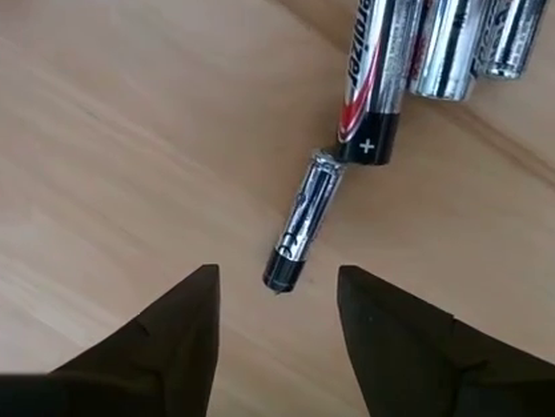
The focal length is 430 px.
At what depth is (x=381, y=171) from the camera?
4.66 inches

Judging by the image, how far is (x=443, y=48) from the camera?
0.095 meters

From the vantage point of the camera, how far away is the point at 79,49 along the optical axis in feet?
0.392

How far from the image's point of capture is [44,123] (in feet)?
0.426

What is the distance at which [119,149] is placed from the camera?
12.9cm

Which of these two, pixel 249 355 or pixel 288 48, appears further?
pixel 249 355

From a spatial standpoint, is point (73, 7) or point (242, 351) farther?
point (242, 351)

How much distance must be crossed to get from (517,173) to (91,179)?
0.122 meters

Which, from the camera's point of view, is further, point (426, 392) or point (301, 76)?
point (301, 76)

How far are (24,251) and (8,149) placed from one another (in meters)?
0.038

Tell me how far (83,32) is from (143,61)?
0.019 m

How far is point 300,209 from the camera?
11.9cm

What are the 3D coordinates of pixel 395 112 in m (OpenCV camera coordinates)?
(0.027, -0.022, 0.102)

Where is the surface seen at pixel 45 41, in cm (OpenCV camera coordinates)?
(-6.7, -4.8, 12.0)

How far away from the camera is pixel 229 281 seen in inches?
5.52

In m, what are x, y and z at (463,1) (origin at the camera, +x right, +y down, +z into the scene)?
(0.039, -0.043, 0.092)

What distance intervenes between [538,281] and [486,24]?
0.235 ft

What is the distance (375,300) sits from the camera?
0.297 ft

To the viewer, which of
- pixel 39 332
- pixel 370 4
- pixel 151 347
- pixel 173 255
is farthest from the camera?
pixel 39 332

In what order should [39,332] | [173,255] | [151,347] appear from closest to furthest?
[151,347]
[173,255]
[39,332]

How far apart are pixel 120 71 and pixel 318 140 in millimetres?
60

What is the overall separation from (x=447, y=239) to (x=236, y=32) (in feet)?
0.262

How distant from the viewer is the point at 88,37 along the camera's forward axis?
0.387 ft
